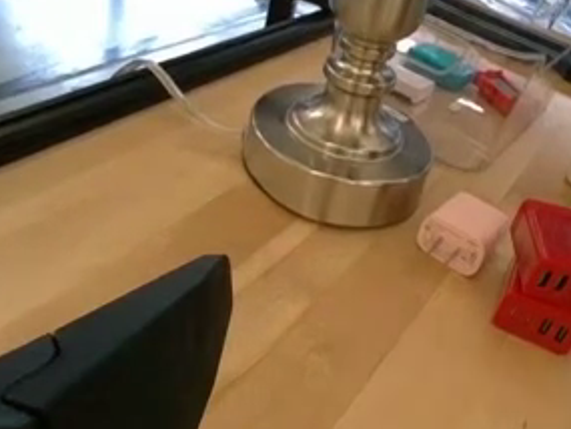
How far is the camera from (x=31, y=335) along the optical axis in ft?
1.01

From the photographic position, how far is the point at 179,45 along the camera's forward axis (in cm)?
266.1

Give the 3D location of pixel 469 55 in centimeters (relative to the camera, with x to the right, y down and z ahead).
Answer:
(20.1, -17.4, 68.0)

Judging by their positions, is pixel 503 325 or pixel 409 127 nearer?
pixel 503 325

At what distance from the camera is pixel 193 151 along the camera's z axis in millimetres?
446

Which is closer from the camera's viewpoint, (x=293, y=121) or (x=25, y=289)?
(x=25, y=289)

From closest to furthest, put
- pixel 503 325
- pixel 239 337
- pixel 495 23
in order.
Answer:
pixel 239 337, pixel 503 325, pixel 495 23

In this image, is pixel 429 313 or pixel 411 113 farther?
pixel 411 113

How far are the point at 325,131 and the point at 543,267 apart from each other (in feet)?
0.52

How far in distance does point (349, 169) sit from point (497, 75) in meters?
0.32

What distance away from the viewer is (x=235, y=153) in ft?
1.49

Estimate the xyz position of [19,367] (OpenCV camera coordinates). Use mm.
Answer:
(-27, 16, 72)

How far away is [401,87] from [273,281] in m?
0.28

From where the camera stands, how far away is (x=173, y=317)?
0.09 m

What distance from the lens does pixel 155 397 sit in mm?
84

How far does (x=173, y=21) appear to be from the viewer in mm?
2824

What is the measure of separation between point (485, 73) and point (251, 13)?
8.450 ft

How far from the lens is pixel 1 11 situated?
254.8 centimetres

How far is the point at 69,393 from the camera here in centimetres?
6.7

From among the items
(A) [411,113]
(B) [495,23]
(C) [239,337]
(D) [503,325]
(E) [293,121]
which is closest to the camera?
(C) [239,337]

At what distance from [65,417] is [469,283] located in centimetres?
34.9

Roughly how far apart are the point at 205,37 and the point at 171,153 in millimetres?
2454

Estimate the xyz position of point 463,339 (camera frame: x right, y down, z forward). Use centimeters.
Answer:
(9.8, 6.9, 35.1)
